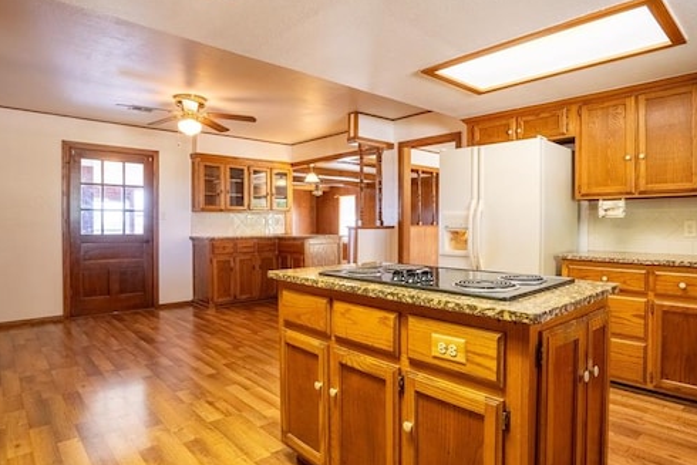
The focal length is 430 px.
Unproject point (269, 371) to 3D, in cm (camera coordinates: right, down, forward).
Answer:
(-59, 106, 332)

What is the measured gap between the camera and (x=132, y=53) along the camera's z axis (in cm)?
319

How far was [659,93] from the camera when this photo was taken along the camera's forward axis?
272 centimetres

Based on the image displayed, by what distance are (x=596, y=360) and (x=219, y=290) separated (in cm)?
506

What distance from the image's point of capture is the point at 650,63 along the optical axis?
2.44 m

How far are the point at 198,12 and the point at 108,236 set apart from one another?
14.0ft

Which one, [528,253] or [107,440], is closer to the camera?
[107,440]

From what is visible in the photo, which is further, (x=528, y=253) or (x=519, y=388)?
(x=528, y=253)

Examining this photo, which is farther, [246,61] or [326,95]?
[326,95]

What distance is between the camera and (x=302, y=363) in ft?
6.28

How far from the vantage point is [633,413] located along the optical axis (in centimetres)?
243

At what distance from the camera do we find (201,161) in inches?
239

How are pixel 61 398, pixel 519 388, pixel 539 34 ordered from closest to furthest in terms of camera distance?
pixel 519 388, pixel 539 34, pixel 61 398

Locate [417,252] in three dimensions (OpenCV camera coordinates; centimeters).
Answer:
(87, 25, 521)

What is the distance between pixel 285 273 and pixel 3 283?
4.51m

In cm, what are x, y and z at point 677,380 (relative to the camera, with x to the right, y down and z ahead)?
(208, 93, 253)

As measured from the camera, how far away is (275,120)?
5.18 m

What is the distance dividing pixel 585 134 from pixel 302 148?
14.4ft

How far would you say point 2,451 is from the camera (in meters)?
2.27

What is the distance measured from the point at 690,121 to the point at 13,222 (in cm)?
636

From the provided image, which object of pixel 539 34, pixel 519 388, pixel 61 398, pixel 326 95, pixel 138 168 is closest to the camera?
pixel 519 388

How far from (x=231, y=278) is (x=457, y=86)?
4134 mm

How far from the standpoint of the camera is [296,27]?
2.18 metres
